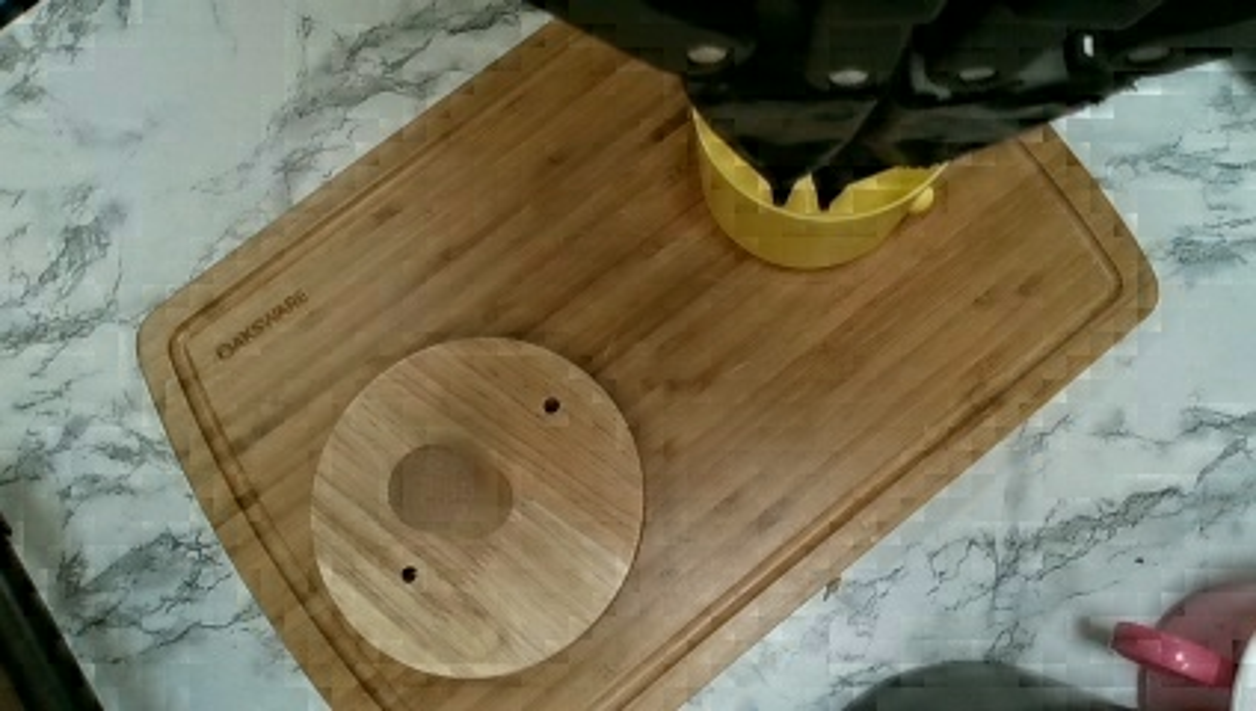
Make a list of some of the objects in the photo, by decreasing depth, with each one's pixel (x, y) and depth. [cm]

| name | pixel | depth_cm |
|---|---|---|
| wooden cutting board | [783, 422] | 41.6 |
| round wooden lid | [478, 505] | 34.1 |

